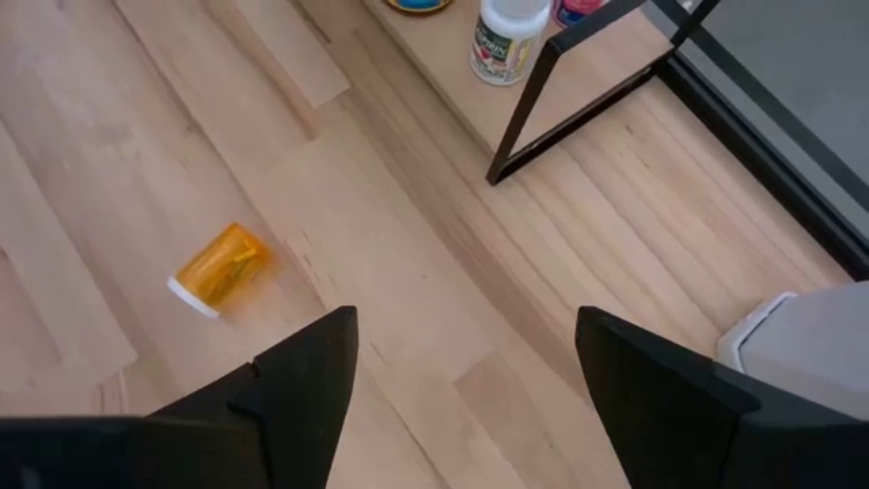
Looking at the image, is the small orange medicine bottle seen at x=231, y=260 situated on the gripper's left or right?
I'd say left.
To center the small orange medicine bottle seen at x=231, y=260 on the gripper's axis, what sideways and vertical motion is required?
The in-plane displacement from the gripper axis to the small orange medicine bottle seen at x=231, y=260 amounts to 16.4 centimeters to the left and 7.1 centimeters down.
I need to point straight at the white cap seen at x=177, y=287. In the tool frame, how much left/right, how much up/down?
Aligning the claw with the white cap seen at x=177, y=287 in gripper coordinates takes 19.4 centimeters to the left and 8.2 centimeters down.
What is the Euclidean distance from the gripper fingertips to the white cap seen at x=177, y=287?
About 28.4 centimeters from the white cap seen at x=177, y=287.
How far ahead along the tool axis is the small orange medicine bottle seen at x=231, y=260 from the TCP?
The small orange medicine bottle seen at x=231, y=260 is 21.6 centimeters ahead.
